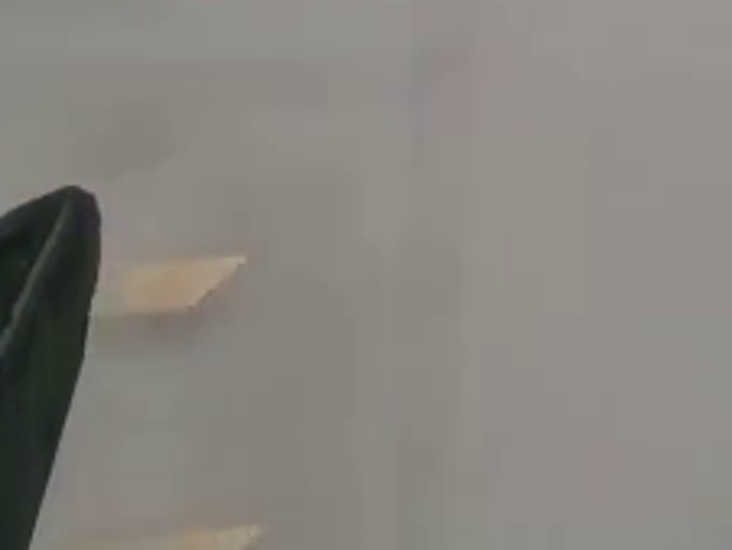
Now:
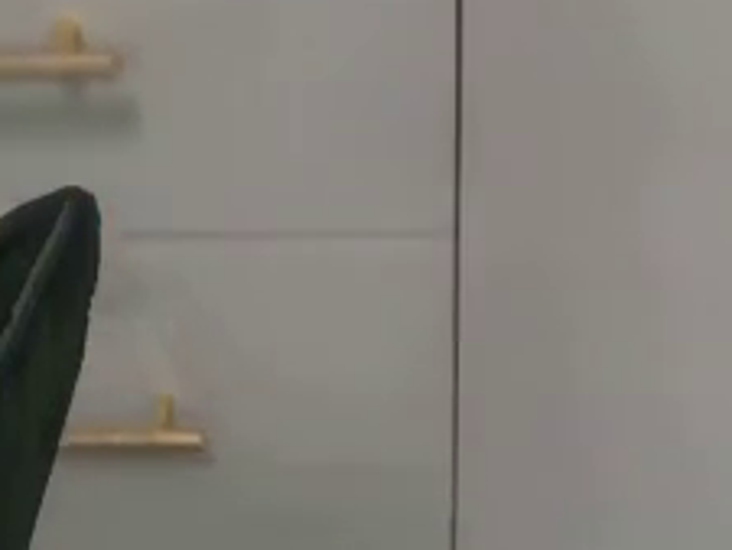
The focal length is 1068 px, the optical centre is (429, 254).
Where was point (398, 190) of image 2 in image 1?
[401, 21]
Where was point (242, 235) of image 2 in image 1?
[272, 73]
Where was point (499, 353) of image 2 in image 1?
[475, 184]
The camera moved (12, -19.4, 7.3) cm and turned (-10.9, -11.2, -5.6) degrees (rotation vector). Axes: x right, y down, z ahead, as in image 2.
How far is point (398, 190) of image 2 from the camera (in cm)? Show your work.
Match in image 1: (401, 21)
Lens distortion: small
Without the rotation = (401, 21) rotated by (10.9, 11.2, 5.6) degrees = (652, -201)
Parallax in y = -201 − 190 = -391 px
Pixels from centre = -201 − 254 = -455 px
Depth = (focal length × move down − pixels from centre × move ahead) / parallax = (1068 × (-19.4) − (-455) × 7.3) / (-391) = (-20719.2 − (-3321.5)) / (-391) = -17397.7 / (-391) = 44.5 cm
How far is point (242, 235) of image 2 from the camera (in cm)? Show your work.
Match in image 1: (272, 73)
Lens distortion: small
Without the rotation = (272, 73) rotated by (10.9, 11.2, 5.6) degrees = (509, -149)
Parallax in y = -149 − 235 = -384 px
Pixels from centre = -149 − 254 = -403 px
Depth = (focal length × move down − pixels from centre × move ahead) / parallax = (1068 × (-19.4) − (-403) × 7.3) / (-384) = (-20719.2 − (-2941.9)) / (-384) = -17777.3 / (-384) = 46.3 cm
